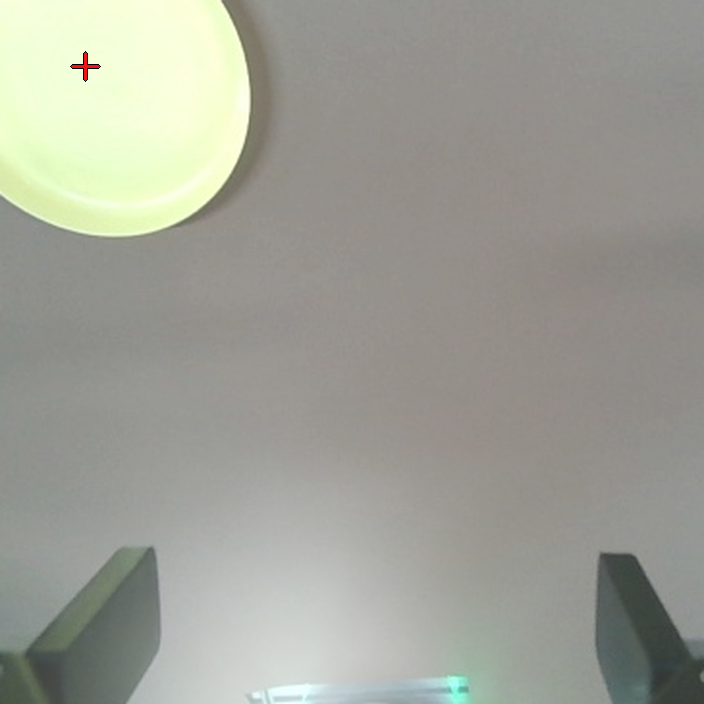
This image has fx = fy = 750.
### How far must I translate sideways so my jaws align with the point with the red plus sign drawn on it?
19.2 cm left

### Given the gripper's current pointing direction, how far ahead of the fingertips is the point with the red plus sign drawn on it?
About 29.6 cm

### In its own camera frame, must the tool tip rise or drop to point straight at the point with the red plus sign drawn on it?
Up

